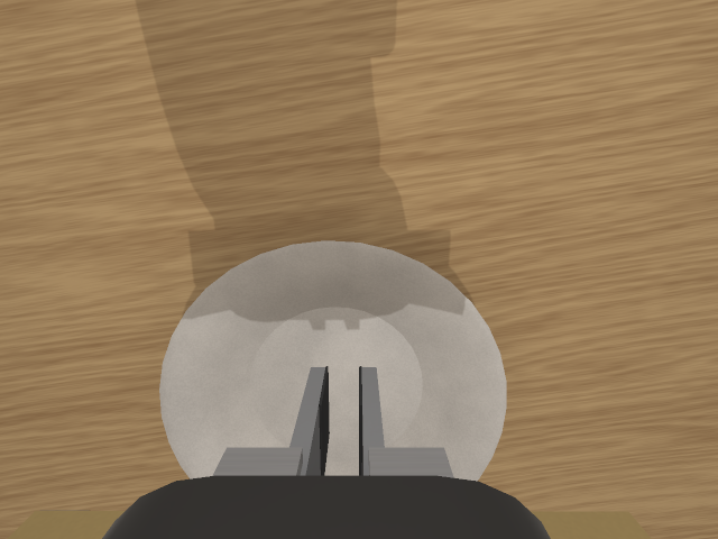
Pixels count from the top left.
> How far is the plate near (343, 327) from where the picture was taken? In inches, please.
The camera sees the plate near (343, 327) at a depth of 5.9 in.
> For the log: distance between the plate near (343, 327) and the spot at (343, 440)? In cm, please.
The estimated distance from the spot at (343, 440) to the plate near (343, 327) is 5.7 cm.
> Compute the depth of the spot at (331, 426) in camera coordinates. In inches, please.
The spot at (331, 426) has a depth from the camera of 6.3 in.
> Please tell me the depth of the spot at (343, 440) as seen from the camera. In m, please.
The spot at (343, 440) is at a depth of 0.162 m.
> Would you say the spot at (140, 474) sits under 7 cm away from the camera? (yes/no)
no
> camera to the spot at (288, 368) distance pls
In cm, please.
From the viewpoint of this photo, the spot at (288, 368) is 15.3 cm away.
